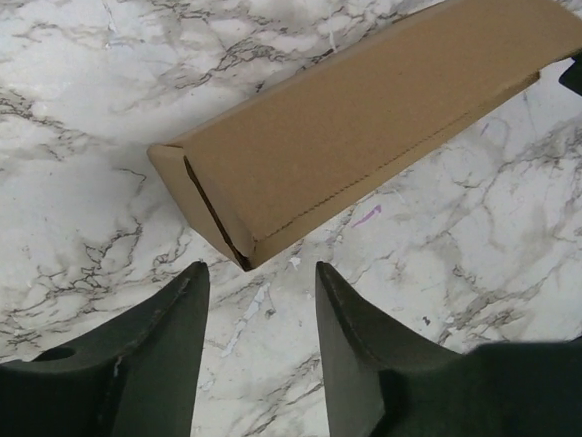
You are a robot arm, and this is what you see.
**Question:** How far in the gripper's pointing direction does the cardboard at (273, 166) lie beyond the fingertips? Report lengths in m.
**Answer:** Approximately 0.022 metres

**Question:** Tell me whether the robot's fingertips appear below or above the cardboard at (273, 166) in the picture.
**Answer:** Below

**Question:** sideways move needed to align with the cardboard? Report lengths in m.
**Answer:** Right: 0.005 metres

